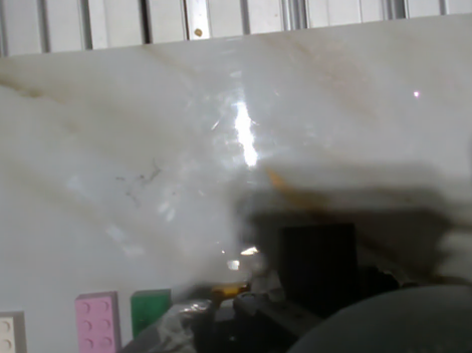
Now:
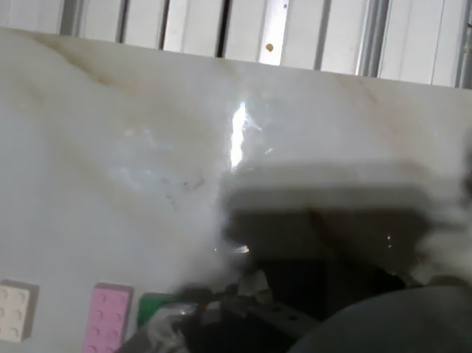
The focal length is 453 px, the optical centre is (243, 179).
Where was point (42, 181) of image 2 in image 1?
out of view
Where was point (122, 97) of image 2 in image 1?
[57, 107]
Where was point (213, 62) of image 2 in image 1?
[139, 50]
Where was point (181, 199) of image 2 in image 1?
[140, 193]
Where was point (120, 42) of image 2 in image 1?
[46, 52]
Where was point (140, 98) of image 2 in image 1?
[75, 104]
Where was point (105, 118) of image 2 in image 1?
[46, 131]
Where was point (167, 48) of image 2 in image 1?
[95, 47]
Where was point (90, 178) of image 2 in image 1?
[46, 193]
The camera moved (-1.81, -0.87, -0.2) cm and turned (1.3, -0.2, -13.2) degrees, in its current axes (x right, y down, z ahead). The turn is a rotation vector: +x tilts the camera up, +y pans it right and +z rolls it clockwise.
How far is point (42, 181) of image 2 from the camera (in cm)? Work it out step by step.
In image 1: out of view, so can't triangulate
Depth: about 20.9 cm
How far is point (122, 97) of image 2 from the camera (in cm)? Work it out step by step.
In image 1: (57, 107)
Lens distortion: small
With the camera's turn undone = (57, 107) rotated by (-1.3, 0.2, 13.2) degrees = (80, 77)
Disparity in x = 80 - 122 = -42 px
Pixels from centre = 80 - 243 = -163 px
Depth = (focal length * move right - pixels from centre * move ahead) / disparity = (453 * (-1.81) - (-163) * (-0.2)) / (-42) = (-819.93 - 32.6) / (-42) = -852.53 / (-42) = 20.3 cm
